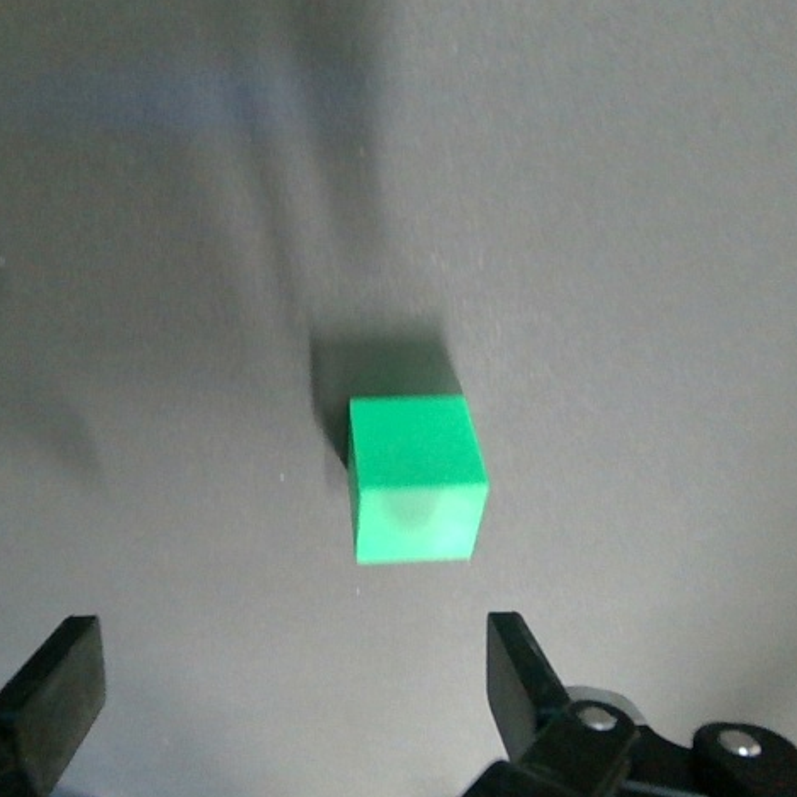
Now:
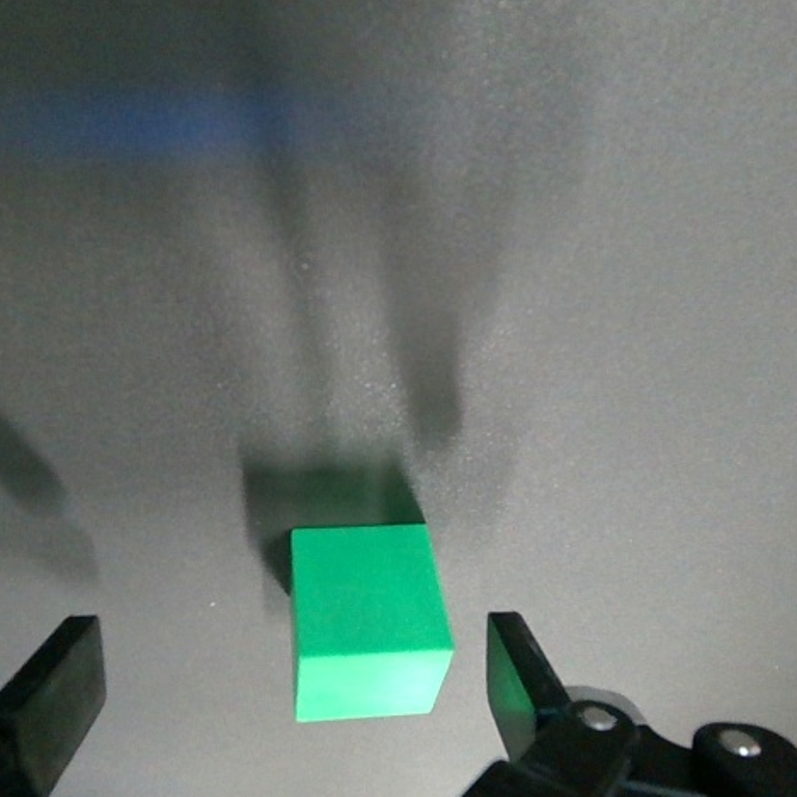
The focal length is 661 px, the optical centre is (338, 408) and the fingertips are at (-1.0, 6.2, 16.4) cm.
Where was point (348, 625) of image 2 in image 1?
[400, 465]
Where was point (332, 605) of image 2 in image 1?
[386, 454]
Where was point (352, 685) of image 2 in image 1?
[405, 522]
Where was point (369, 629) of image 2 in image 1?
[418, 468]
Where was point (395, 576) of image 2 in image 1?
[438, 436]
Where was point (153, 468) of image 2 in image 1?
[233, 344]
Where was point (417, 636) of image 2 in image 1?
[458, 474]
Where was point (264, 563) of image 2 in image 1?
[326, 435]
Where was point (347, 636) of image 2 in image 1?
[399, 475]
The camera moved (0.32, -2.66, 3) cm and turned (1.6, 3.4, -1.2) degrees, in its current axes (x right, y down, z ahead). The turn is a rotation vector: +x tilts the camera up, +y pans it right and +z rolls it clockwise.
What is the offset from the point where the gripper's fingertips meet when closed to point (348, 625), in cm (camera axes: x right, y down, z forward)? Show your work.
Match in image 1: (400, 465)
Lens distortion: small
Corrected for the turn = (400, 465) rotated by (-1.6, -3.4, 1.2) degrees = (359, 484)
Shift in y = 484 - 625 = -141 px
Pixels from centre = 484 - 408 = 76 px
Depth = (focal length · move down - pixels from centre · move ahead) / shift = (661 · (-2.66) - 76 · 3) / (-141) = (-1758.26 - 228) / (-141) = -1986.26 / (-141) = 14.1 cm
Right of the camera = (x - centre x) · depth / focal length = (348 - 338) · 14.1 / 661 = 0.2 cm
Down from the camera = (y - centre y) · depth / focal length = (625 - 408) · 14.1 / 661 = 4.6 cm
Offset = (right, down, depth) - fingertips = (0.2, 4.6, 14.1) - (-1.0, 6.2, 16.4) = (1.2, -1.6, -2.3) cm
If I closed now, would that point be between the fingertips? maybe
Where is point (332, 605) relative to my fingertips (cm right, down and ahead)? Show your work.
Match in image 1: (386, 454)
Lens distortion: small
Corrected for the turn = (386, 454) rotated by (-1.6, -3.4, 1.2) degrees = (346, 473)
Shift in y = 473 - 605 = -132 px
Pixels from centre = 473 - 408 = 65 px
Depth = (focal length · move down - pixels from centre · move ahead) / shift = (661 · (-2.66) - 65 · 3) / (-132) = (-1758.26 - 195) / (-132) = -1953.26 / (-132) = 14.8 cm
Right of the camera = (x - centre x) · depth / focal length = (332 - 338) · 14.8 / 661 = -0.1 cm
Down from the camera = (y - centre y) · depth / focal length = (605 - 408) · 14.8 / 661 = 4.4 cm
Offset = (right, down, depth) - fingertips = (-0.1, 4.4, 14.8) - (-1.0, 6.2, 16.4) = (0.9, -1.8, -1.6) cm
If I closed now, would that point be between the fingertips? no
